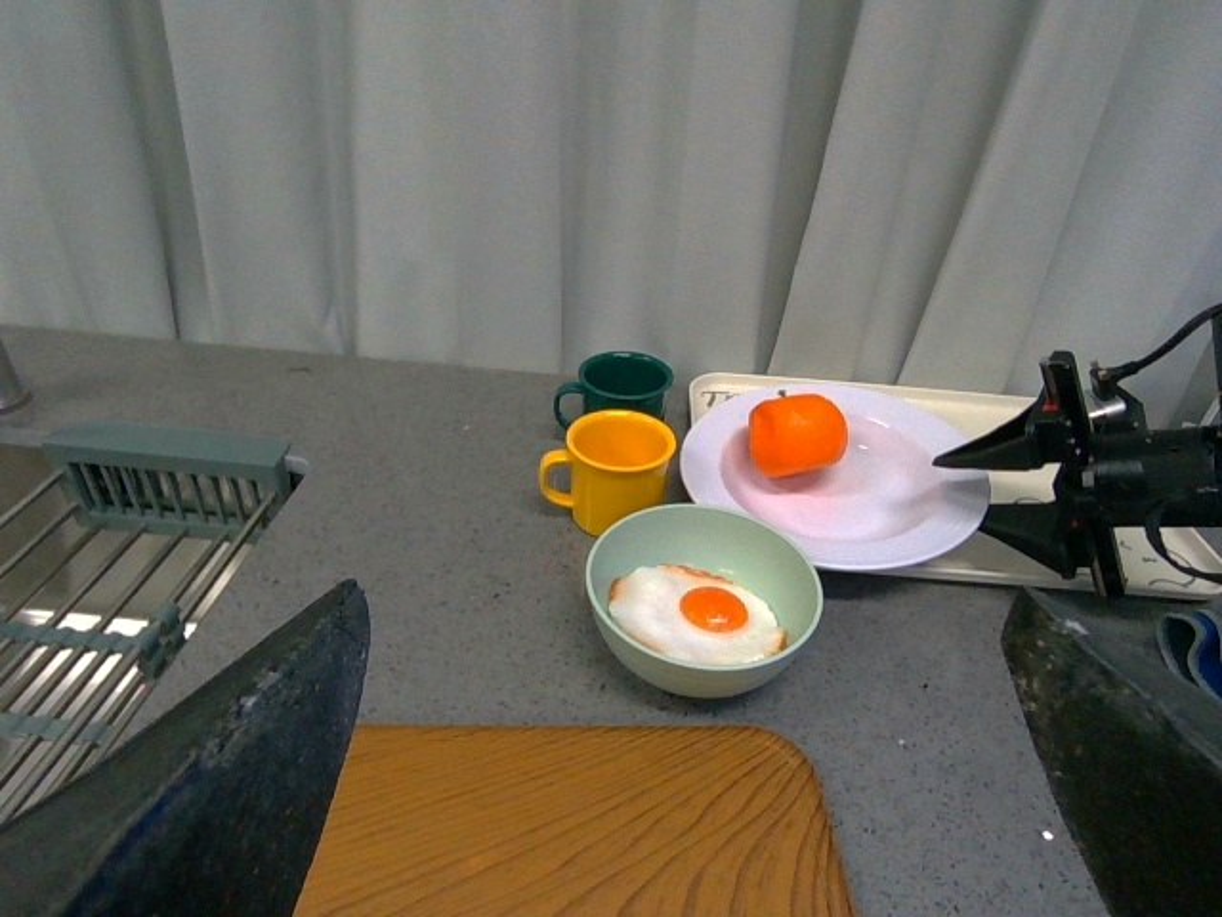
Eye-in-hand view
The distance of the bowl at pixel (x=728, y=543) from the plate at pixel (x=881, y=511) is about 17.0 centimeters.
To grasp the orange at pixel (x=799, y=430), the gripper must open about 7.2 centimeters.
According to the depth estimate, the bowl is 49.1 centimeters from the camera.
